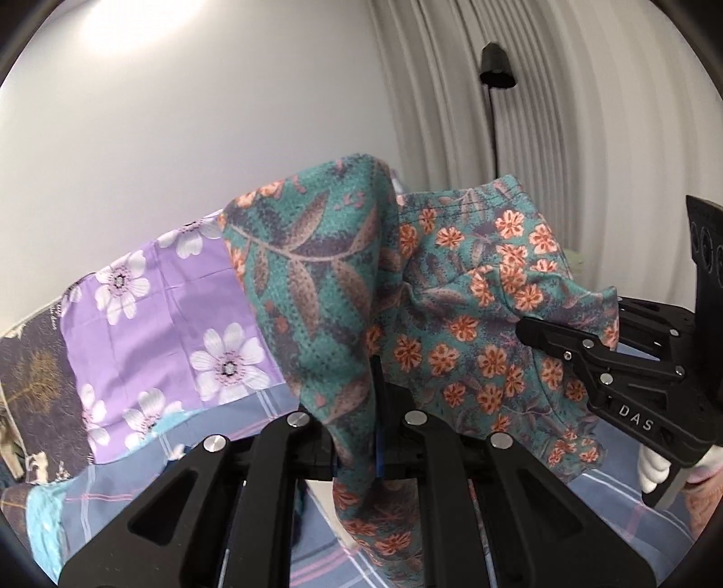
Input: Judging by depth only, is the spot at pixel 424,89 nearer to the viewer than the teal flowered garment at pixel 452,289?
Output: No
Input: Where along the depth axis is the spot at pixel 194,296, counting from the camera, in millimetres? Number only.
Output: 742
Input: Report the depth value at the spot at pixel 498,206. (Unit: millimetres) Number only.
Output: 169
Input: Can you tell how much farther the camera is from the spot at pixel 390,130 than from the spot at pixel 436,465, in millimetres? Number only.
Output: 1148
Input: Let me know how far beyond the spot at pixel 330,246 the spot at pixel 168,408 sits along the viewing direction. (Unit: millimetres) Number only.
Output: 546
